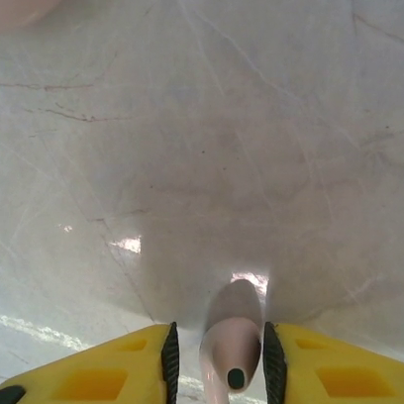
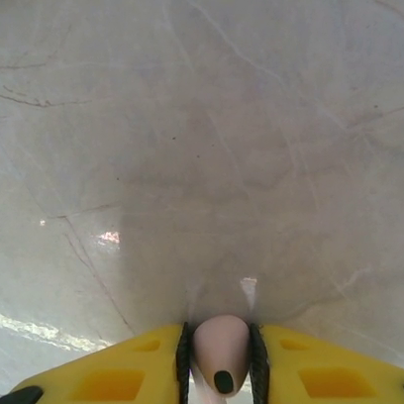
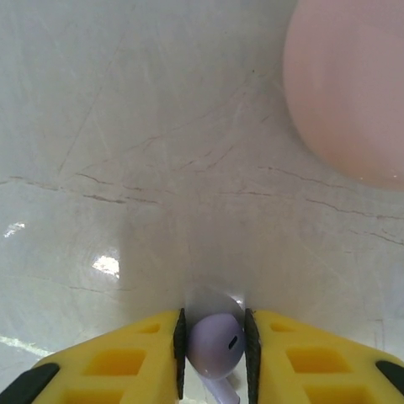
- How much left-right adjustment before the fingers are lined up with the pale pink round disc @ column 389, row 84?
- right: 0.029 m
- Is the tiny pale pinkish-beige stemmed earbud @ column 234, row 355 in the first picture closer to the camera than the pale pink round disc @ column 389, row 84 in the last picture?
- no
